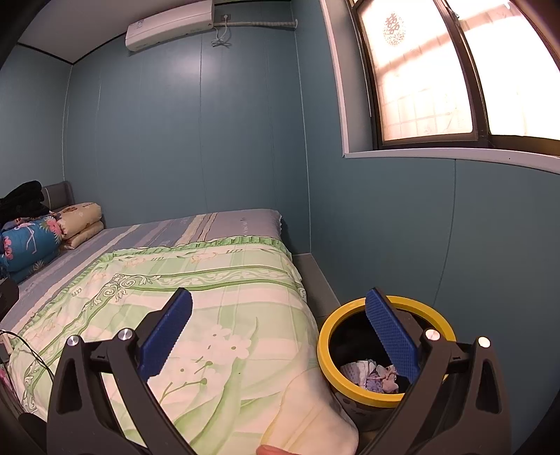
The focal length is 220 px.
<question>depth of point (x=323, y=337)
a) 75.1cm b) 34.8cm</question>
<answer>b</answer>
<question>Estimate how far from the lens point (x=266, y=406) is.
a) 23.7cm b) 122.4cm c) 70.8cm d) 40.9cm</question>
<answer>a</answer>
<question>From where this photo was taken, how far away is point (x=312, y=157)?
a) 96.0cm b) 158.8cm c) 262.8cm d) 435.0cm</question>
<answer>b</answer>
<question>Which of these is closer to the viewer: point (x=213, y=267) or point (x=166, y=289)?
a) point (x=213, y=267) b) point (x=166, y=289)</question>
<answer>b</answer>
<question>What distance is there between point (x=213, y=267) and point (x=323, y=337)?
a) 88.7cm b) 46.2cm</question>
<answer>b</answer>
